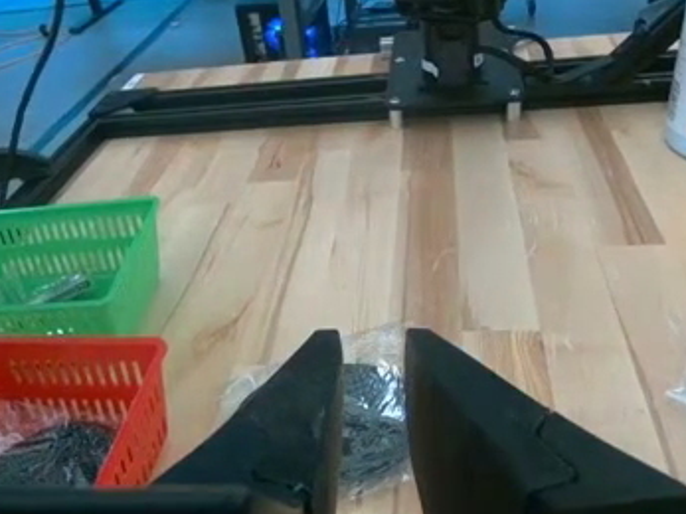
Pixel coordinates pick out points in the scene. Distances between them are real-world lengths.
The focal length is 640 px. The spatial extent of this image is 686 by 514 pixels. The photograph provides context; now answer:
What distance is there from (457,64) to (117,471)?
18.13 inches

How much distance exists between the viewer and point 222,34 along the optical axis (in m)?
3.64

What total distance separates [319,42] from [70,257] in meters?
2.05

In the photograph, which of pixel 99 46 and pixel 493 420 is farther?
pixel 99 46

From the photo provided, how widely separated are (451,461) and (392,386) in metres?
0.26

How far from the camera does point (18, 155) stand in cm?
56.5

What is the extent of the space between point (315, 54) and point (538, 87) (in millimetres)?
1775

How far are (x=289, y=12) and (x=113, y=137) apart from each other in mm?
1432

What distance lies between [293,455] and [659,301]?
36.5 centimetres

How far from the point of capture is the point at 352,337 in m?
0.39

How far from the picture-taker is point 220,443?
0.07 meters

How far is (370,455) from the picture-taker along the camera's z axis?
30.5 centimetres

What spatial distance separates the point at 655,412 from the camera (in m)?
0.32

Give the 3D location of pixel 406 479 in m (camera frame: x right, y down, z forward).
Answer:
(0.029, 0.104, 0.301)

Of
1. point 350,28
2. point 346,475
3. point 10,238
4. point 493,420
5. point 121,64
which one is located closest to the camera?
point 493,420

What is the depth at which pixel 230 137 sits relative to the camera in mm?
634

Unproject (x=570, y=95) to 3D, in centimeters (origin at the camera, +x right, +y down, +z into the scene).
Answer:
(20.7, -14.7, 58.5)

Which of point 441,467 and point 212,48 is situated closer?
point 441,467

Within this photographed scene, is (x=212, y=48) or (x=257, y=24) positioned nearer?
(x=257, y=24)

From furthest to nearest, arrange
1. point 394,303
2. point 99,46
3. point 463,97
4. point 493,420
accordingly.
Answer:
1. point 99,46
2. point 463,97
3. point 394,303
4. point 493,420

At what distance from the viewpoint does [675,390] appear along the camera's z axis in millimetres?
325

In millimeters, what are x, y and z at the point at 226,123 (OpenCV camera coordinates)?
(-119, -136, 649)

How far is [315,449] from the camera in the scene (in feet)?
0.21
